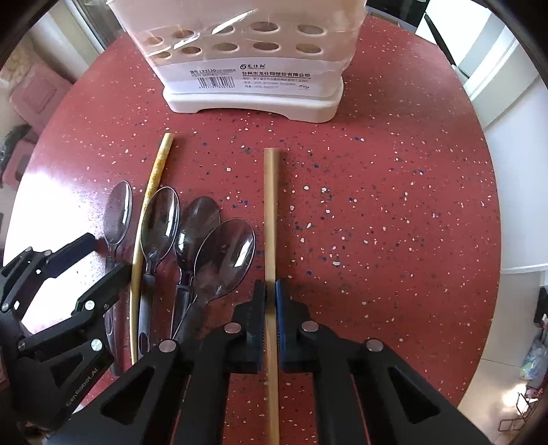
Judging by eye, the spot at pixel <170, 328> is 5.0 inches from the camera.
The direct distance between the spot at pixel <303, 412> and the spot at pixel <114, 171> works out to 10.2 inches.
The spot at pixel <306, 215> and the spot at pixel <258, 401> sit about 5.4 inches from each other.
Judging by eye, the spot at pixel <258, 401> is 4.5 inches from the camera.
